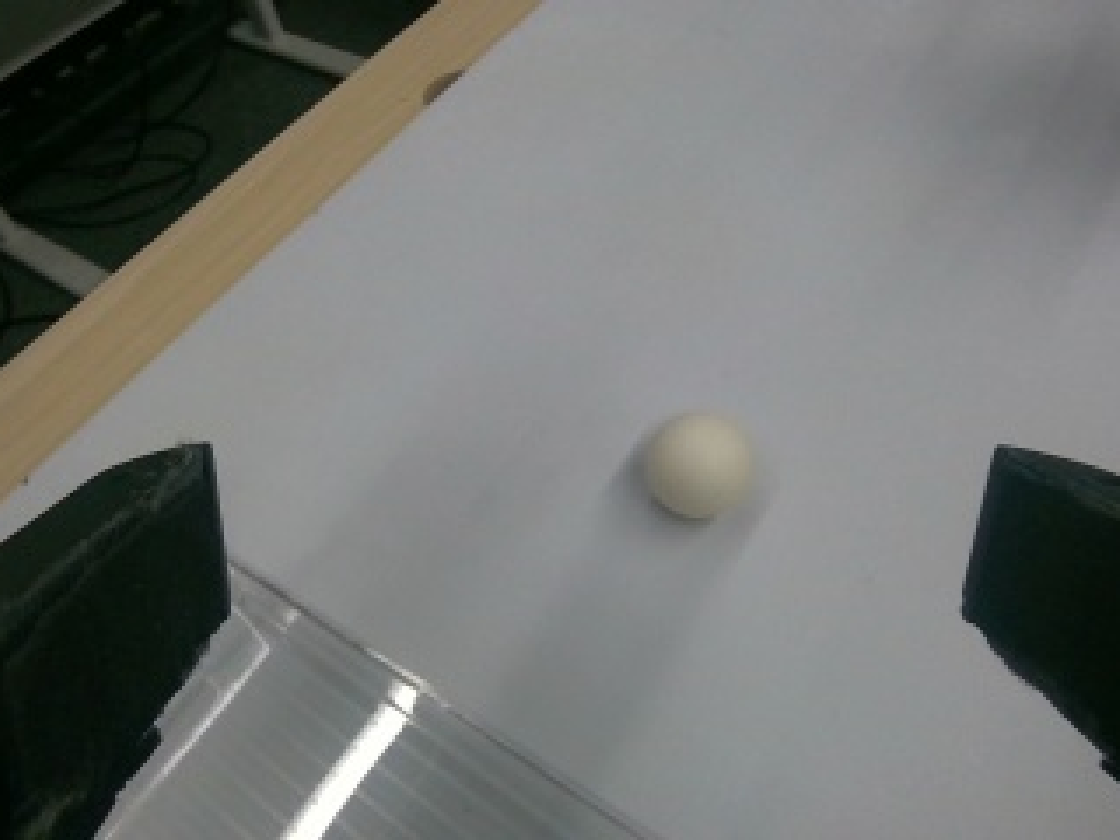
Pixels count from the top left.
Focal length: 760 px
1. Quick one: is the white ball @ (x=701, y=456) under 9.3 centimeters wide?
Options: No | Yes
Yes
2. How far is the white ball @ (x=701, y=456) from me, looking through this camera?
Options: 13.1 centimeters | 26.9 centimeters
26.9 centimeters
